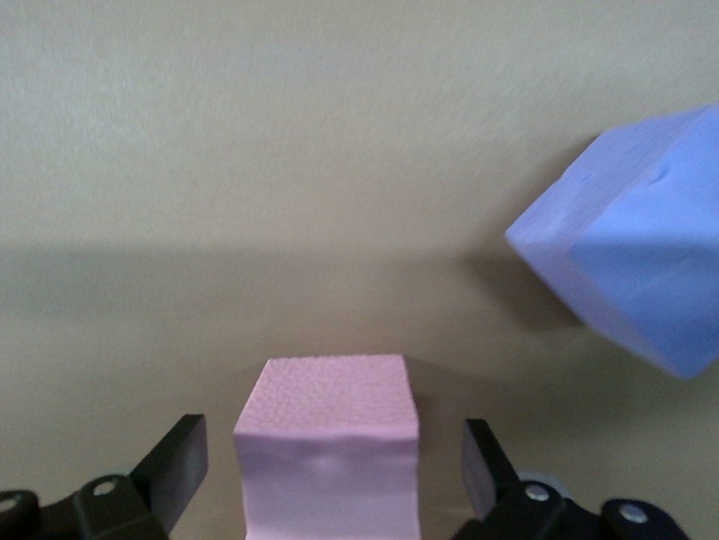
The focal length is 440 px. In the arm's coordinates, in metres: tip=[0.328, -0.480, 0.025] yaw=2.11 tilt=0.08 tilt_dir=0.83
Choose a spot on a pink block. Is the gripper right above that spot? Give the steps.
Pink block: at (331, 444)
Spot straight below the gripper: (335, 439)
Offset right in the picture ≈ 0.000 m
Offset up in the picture ≈ 0.015 m
Picture right, in the arm's axes = (cos(yaw), sin(yaw)) = (cos(2.11), sin(2.11)) = (-0.513, 0.858)
Picture up, in the arm's axes = (-sin(yaw), cos(yaw)) = (-0.858, -0.513)
Move = offset right · picture right + offset up · picture up = 0.000 · (-0.513, 0.858) + 0.015 · (-0.858, -0.513) = (-0.013, -0.008) m
Target = tip + move = (0.328, -0.480) + (-0.013, -0.008) = (0.315, -0.488) m
Distance to move = √((-0.013)² + (-0.008)²) = 0.015 m
Lined up (within 0.02 m)? 0.015 < 0.02, so yes
